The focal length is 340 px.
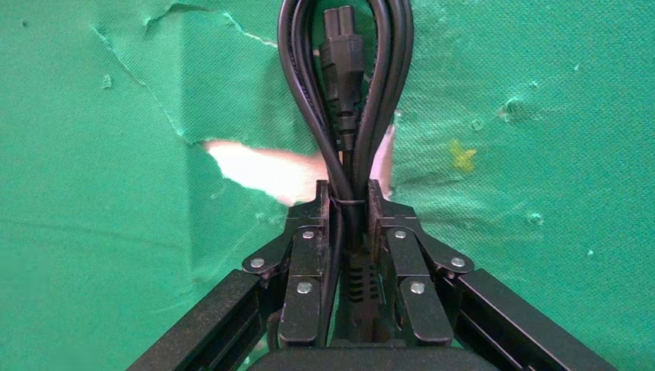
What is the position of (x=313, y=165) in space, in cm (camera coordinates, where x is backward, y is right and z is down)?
(-20.5, -0.9, -1.4)

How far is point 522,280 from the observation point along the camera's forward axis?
0.198 meters

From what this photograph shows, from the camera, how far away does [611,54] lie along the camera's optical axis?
165 mm

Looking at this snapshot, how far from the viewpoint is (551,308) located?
0.198m

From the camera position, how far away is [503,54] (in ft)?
0.571

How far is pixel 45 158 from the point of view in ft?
0.776

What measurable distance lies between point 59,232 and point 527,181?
32.0cm

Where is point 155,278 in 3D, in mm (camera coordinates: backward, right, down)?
(-243, -125, 65)

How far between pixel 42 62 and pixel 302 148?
184 millimetres

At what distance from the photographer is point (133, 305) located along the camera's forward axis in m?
0.252

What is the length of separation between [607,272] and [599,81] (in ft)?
0.344

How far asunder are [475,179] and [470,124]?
1.23 inches

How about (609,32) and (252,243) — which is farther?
(252,243)

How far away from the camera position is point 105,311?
10.16 inches

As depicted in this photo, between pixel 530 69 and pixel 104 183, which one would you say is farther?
pixel 104 183

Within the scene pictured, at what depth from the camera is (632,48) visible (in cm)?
16.3

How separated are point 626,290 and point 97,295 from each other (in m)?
0.352

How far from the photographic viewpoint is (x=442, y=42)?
179 millimetres

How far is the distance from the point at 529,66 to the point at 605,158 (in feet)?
0.207

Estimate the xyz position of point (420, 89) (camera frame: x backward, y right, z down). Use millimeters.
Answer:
(-186, 51, -56)
